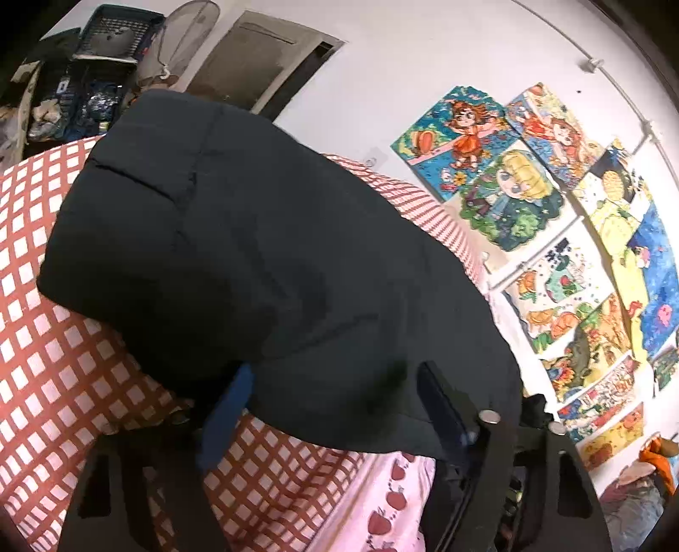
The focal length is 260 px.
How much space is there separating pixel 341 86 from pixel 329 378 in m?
1.002

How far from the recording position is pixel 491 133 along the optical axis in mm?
566

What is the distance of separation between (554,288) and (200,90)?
1815 millimetres

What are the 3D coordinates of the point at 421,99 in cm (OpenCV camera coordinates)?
(27.2, -62.6, 63.1)

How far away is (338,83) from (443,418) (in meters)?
1.044

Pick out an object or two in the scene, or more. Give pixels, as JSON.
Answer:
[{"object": "red-and-white checked blanket", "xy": [46, 374]}, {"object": "big black padded jacket", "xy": [254, 263]}, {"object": "grey door", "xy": [254, 59]}, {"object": "round fan", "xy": [186, 38]}]

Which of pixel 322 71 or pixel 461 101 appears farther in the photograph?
pixel 322 71

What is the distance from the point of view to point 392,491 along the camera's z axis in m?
0.154

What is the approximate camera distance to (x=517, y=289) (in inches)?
25.26

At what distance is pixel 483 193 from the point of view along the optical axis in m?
0.628

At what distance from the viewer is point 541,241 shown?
0.580 m

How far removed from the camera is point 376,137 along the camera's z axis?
2.382ft

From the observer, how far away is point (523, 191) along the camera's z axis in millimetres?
571

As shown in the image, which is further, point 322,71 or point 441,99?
point 322,71

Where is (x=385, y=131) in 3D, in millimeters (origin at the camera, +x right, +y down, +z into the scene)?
(160, -523, 708)

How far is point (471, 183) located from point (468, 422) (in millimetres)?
763

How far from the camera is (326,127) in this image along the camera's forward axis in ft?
2.577
